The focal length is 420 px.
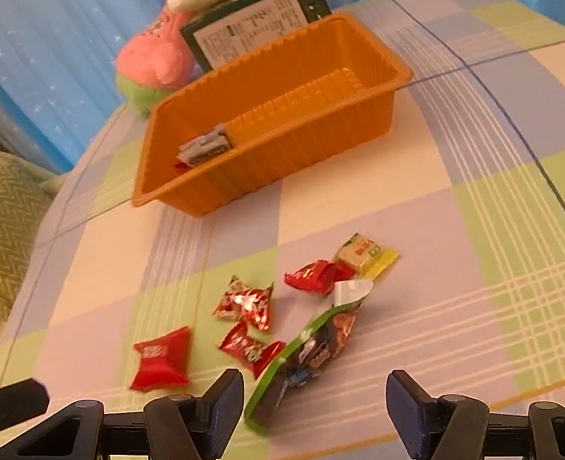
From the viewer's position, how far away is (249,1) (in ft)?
1.725

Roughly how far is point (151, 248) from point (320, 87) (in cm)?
26.9

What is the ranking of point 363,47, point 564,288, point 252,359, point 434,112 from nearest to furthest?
point 564,288 → point 252,359 → point 434,112 → point 363,47

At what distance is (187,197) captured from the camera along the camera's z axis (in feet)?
1.286

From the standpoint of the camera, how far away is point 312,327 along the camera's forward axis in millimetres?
238

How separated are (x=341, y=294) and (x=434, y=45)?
374 millimetres

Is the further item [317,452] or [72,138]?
[72,138]

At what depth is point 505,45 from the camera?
409 mm

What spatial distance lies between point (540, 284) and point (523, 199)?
7.4 cm

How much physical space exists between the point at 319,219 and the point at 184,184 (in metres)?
0.120

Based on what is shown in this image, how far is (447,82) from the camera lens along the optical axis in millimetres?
402

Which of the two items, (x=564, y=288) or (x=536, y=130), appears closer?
(x=564, y=288)

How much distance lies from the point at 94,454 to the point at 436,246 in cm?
25.3

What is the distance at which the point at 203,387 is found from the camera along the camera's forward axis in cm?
27.9

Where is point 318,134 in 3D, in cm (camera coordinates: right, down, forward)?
(3.0, -8.3, 36.1)

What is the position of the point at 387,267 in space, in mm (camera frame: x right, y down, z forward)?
(70, 24, 276)

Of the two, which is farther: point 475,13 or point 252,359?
point 475,13

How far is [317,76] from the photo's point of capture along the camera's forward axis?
0.502m

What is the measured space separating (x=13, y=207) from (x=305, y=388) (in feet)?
4.239

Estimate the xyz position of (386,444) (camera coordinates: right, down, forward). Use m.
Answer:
(0.054, 0.113, 0.200)

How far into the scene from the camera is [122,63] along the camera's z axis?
2.180 ft

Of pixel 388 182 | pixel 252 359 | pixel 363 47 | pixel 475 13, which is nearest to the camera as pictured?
pixel 252 359

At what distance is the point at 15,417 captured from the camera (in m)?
0.159
